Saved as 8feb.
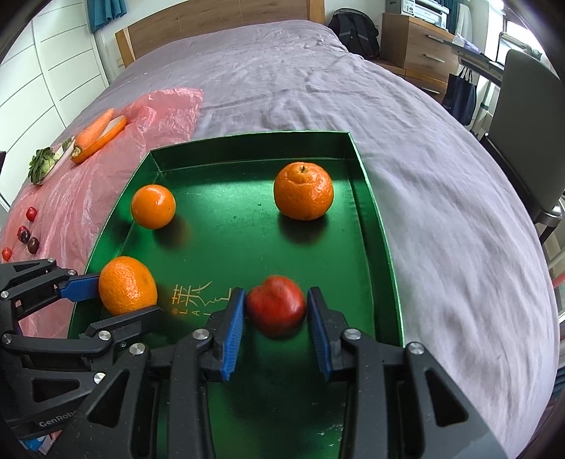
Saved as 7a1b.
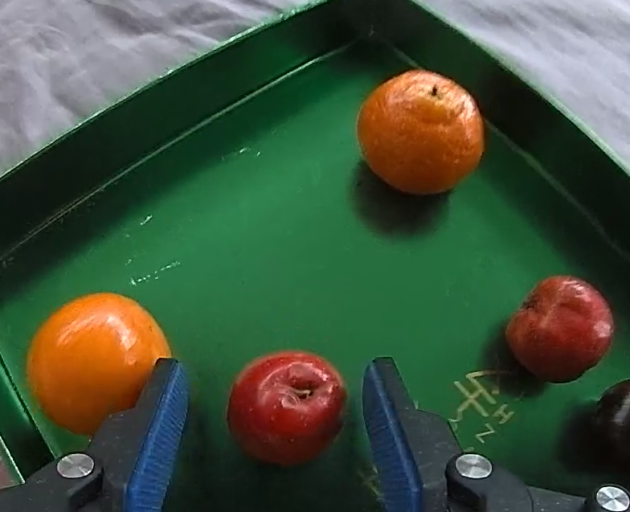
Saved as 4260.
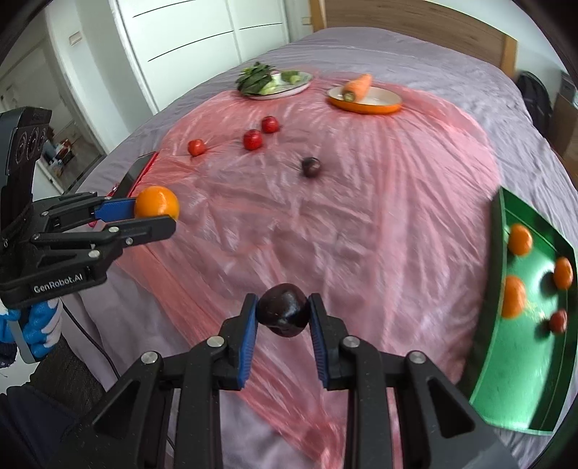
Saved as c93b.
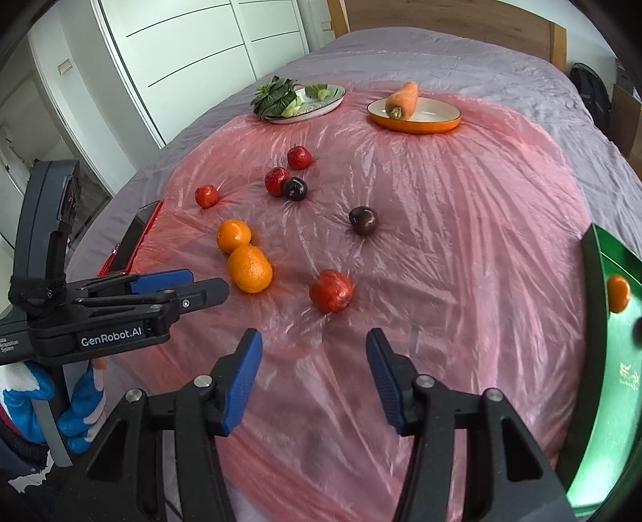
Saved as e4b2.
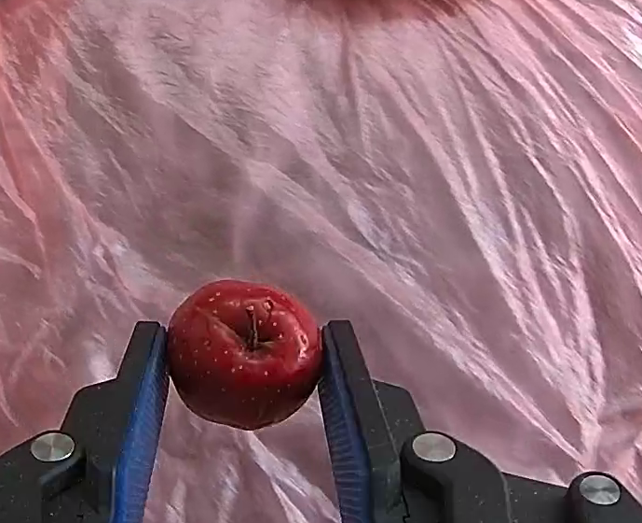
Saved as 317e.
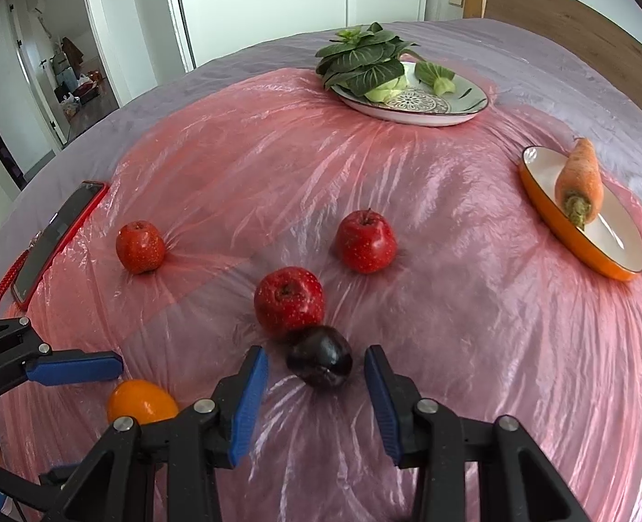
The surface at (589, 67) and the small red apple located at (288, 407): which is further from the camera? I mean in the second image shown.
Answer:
surface at (589, 67)
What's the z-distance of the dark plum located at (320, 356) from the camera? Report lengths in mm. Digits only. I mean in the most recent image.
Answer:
109
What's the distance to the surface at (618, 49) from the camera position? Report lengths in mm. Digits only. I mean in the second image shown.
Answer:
226
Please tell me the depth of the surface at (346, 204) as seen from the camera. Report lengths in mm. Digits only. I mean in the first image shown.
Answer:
171
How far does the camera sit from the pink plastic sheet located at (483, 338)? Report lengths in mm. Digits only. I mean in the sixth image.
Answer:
116
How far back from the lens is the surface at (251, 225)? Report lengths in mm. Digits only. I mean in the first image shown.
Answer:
168
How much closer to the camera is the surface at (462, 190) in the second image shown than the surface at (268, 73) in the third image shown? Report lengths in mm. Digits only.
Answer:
263
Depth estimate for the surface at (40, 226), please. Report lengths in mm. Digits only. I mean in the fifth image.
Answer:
183
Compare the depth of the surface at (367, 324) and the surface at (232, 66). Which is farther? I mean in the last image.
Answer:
surface at (232, 66)
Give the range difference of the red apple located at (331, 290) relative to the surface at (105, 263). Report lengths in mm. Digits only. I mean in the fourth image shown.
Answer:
-136
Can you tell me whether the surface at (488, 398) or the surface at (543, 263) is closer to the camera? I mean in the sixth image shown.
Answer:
surface at (488, 398)
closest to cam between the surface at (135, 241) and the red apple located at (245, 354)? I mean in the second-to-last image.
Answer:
red apple located at (245, 354)
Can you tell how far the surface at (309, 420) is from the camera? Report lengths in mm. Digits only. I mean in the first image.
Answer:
89
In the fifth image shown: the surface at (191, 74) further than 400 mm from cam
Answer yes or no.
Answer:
no
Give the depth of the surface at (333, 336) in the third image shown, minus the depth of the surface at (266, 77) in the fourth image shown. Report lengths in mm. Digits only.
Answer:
-644
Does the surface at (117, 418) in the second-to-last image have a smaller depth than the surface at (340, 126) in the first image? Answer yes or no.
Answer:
yes
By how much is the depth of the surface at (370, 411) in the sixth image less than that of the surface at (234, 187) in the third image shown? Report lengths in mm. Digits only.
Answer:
184
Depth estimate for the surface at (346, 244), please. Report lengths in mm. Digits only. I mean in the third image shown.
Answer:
212
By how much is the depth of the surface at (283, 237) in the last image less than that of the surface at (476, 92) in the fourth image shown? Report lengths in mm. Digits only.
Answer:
240
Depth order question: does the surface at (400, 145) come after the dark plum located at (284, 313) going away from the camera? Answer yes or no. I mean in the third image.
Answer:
yes
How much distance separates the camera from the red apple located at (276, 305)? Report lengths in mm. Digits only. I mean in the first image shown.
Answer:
105
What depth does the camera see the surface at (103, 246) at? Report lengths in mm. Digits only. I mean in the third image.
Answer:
98
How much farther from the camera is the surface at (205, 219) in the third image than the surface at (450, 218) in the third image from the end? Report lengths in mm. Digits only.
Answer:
62
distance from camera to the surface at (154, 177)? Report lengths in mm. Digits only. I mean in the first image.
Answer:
217
